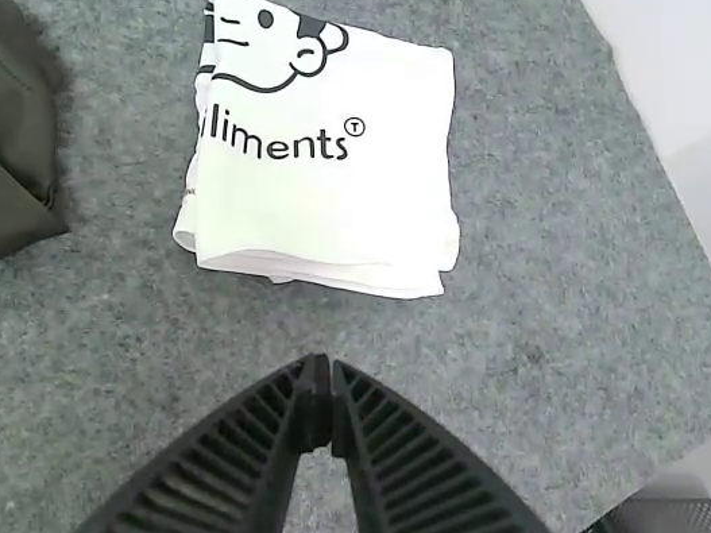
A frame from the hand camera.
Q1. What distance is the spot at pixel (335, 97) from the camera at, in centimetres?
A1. 35.1cm.

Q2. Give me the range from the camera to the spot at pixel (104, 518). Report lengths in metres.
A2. 0.085m.

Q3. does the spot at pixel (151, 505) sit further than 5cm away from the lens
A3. Yes.

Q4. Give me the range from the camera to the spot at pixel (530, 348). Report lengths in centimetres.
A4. 37.6cm.

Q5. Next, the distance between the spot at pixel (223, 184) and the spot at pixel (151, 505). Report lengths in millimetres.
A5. 226mm.

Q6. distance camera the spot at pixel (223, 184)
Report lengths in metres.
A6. 0.300m.

